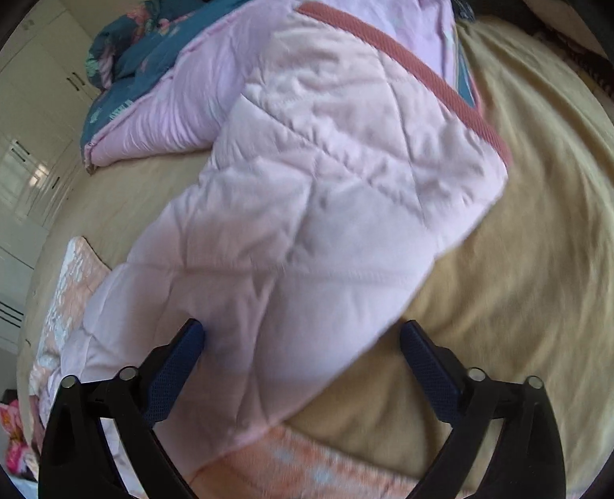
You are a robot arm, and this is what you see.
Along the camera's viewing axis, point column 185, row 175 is 9.6 inches out.
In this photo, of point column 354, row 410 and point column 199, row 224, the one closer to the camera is point column 354, row 410.
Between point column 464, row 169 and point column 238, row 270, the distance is 4.6 inches.
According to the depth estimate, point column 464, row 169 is 3.6 inches from the camera.
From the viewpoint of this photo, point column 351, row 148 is 4.3 inches away.
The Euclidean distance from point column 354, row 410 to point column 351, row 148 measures 4.7 inches.
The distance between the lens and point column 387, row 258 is 3.6 inches.
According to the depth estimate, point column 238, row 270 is 4.4 inches from the camera.
